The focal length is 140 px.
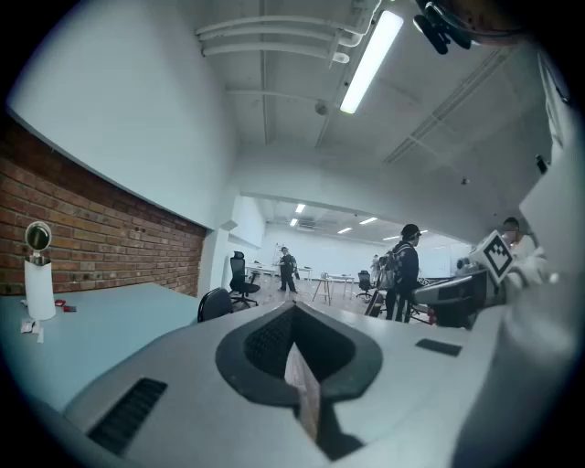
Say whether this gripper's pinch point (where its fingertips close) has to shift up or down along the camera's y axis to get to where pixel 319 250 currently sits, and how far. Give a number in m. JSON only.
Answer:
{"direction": "down", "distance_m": 0.618}

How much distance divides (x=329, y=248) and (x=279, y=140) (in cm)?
437.1

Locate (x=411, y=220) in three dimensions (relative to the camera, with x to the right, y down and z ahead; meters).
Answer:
(2.585, -0.290, 2.394)

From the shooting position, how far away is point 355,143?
2.243 m

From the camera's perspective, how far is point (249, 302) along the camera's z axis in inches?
118.19

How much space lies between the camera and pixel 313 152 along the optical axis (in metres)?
2.356

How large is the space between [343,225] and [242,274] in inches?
175.88

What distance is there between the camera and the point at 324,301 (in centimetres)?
386.6

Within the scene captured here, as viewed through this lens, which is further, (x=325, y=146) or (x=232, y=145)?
(x=325, y=146)

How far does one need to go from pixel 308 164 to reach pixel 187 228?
2.146 meters

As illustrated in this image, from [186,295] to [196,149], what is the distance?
1399 millimetres

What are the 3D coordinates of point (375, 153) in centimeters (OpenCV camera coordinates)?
(173.5, -166.8, 234.1)

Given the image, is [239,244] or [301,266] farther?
[301,266]

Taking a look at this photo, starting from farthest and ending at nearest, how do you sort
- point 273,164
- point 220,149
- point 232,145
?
point 273,164
point 232,145
point 220,149

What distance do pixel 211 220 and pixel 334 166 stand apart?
227.2 cm

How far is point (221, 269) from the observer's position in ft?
7.149

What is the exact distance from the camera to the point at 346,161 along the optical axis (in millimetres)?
2403

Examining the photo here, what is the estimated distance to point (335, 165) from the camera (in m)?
2.375

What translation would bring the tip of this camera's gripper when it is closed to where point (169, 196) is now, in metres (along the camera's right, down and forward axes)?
(-1.035, -0.371, 0.825)

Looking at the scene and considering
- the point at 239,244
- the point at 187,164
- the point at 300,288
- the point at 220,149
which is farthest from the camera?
the point at 300,288

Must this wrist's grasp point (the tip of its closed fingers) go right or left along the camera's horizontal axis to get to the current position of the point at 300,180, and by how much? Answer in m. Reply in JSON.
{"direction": "right", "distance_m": 0.158}

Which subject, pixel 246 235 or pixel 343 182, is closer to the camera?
pixel 343 182

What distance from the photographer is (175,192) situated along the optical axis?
99.3 cm

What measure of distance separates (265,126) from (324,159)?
1.184 m

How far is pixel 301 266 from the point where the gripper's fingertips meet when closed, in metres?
5.390

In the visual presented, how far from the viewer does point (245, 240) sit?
386.0 centimetres

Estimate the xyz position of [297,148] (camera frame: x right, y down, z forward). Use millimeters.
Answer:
(130, -1601, 2335)
